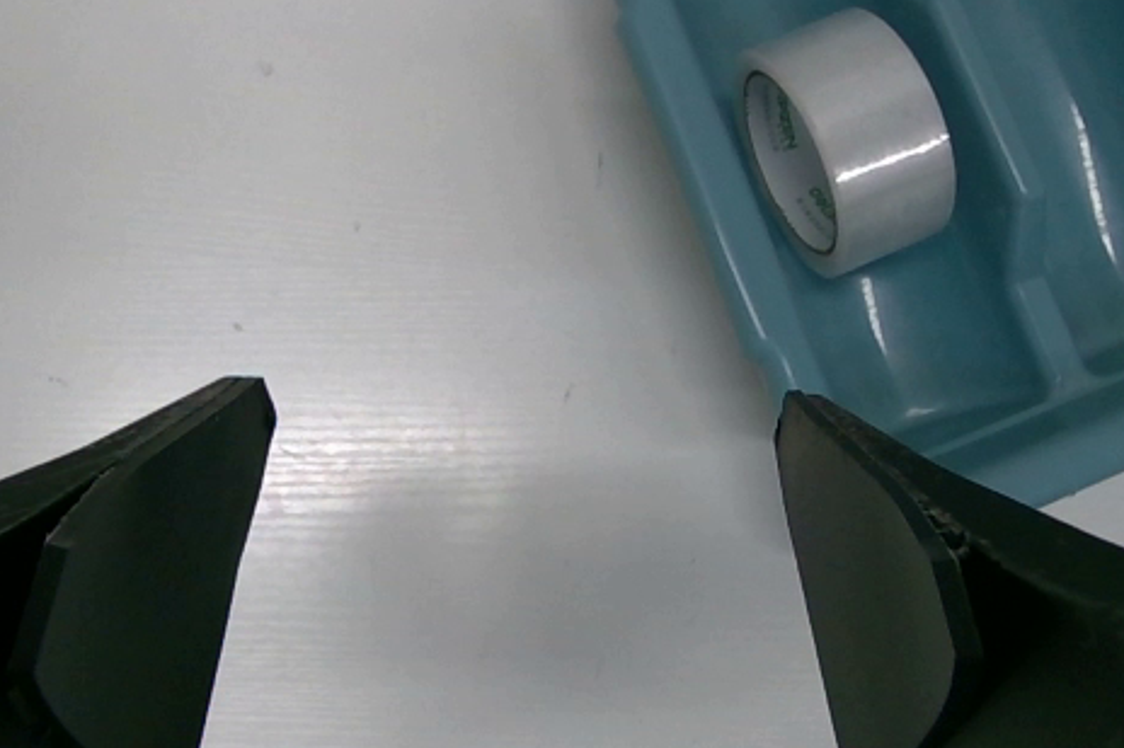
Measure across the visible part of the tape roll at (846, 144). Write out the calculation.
Real size ≈ 9.3 cm
Opposite edges: (798, 29), (894, 252)
Apparent size = √((894 − 798)² + (252 − 29)²) = 243 px
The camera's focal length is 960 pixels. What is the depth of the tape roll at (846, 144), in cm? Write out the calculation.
Depth = focal length × real size ÷ apparent size = 960 × 9.3 ÷ 243 = 36.7 cm
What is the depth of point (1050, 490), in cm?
33.1
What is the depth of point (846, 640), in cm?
11.3
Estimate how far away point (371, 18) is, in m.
0.429
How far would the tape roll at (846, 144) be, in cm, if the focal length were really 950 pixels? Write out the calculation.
Depth = focal length × real size ÷ apparent size = 950 × 9.3 ÷ 243 = 36.4 cm
